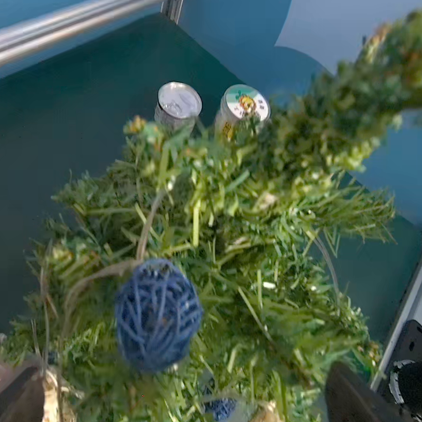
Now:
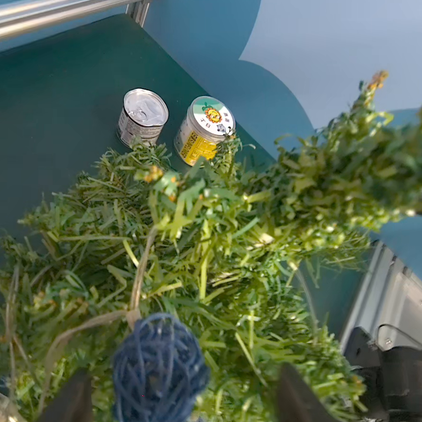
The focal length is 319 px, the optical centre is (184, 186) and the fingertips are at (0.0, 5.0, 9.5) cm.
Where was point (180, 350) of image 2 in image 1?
[174, 290]
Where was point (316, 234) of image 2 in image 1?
[303, 181]
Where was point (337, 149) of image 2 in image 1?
[314, 93]
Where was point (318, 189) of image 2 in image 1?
[301, 136]
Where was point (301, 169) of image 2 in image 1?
[287, 121]
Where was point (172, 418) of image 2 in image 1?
[164, 348]
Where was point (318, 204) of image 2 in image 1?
[302, 150]
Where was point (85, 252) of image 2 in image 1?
[110, 225]
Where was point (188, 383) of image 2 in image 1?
[178, 317]
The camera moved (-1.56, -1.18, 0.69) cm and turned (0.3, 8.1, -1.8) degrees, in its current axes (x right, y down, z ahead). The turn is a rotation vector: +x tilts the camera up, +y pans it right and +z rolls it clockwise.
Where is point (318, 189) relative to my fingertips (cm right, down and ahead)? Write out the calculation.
Same point in image 1: (301, 136)
Lens distortion: small
Without the rotation = (301, 136) rotated by (-0.3, -8.1, 1.8) degrees = (253, 143)
Parallax in x = 253 − 318 = -65 px
Pixels from centre = 253 − 184 = 69 px
Depth = (focal length × move right − pixels from centre × move ahead) ÷ parallax = (319 × (-1.56) − 69 × 0.69) ÷ (-65) = (-497.64 − 47.61) ÷ (-65) = -545.25 ÷ (-65) = 8.4 cm
Right of the camera = (x − centre x) × depth ÷ focal length = (318 − 184) × 8.4 ÷ 319 = 3.5 cm
Down from the camera = (y − centre y) × depth ÷ focal length = (189 − 186) × 8.4 ÷ 319 = 0.1 cm
From the fingertips = (right, down, depth) − fingertips = (3.5, 0.1, 8.4) − (0.0, 5.0, 9.5) = (3.5, -4.9, -1.1) cm
Between the fingers? no
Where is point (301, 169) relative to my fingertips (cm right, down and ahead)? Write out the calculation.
Same point in image 1: (287, 121)
Lens distortion: small
Without the rotation = (287, 121) rotated by (-0.3, -8.1, 1.8) degrees = (241, 127)
Parallax in x = 241 − 301 = -60 px
Pixels from centre = 241 − 184 = 57 px
Depth = (focal length × move right − pixels from centre × move ahead) ÷ parallax = (319 × (-1.56) − 57 × 0.69) ÷ (-60) = (-497.64 − 39.33) ÷ (-60) = -536.97 ÷ (-60) = 8.9 cm
Right of the camera = (x − centre x) × depth ÷ focal length = (301 − 184) × 8.9 ÷ 319 = 3.3 cm
Down from the camera = (y − centre y) × depth ÷ focal length = (169 − 186) × 8.9 ÷ 319 = -0.5 cm
From the fingertips = (right, down, depth) − fingertips = (3.3, -0.5, 8.9) − (0.0, 5.0, 9.5) = (3.3, -5.5, -0.6) cm
Between the fingers? no
